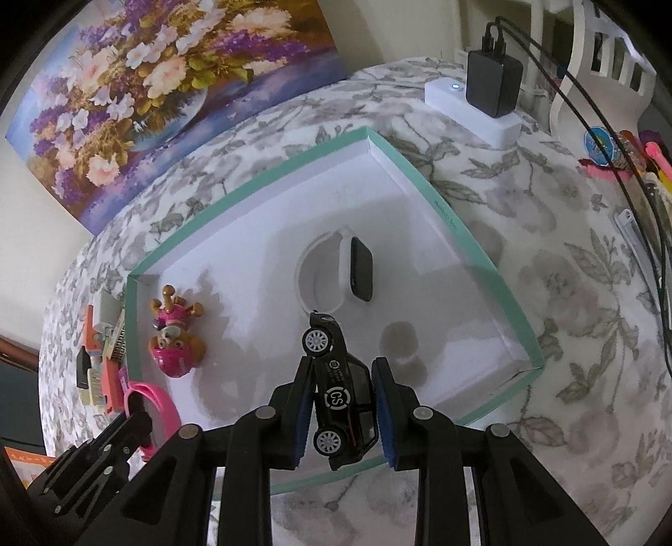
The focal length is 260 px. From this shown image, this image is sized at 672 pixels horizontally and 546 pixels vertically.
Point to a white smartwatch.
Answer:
(336, 273)

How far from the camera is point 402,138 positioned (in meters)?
0.221

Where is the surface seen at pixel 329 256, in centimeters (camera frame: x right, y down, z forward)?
(-0.8, -2.8, 18.1)

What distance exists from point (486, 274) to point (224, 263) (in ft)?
0.684

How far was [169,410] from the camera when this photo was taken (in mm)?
131

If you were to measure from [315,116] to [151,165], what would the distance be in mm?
300

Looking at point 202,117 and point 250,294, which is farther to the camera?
point 202,117

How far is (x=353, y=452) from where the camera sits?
0.294ft

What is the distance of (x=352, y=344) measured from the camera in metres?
0.166

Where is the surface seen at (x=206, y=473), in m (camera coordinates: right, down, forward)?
(-0.040, 0.053, 0.056)

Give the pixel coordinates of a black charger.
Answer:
[491,88]

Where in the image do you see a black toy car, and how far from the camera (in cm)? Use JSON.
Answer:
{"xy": [339, 390], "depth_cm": 10.2}

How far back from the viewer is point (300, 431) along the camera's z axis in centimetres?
7.6

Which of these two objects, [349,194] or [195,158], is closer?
[349,194]

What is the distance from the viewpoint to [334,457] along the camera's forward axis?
89 mm

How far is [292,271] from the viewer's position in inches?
7.66

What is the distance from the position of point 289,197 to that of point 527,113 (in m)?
0.329

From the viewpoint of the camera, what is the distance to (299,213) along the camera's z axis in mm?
212

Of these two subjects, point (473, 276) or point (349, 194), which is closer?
point (473, 276)

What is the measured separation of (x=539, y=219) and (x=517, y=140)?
0.114 metres
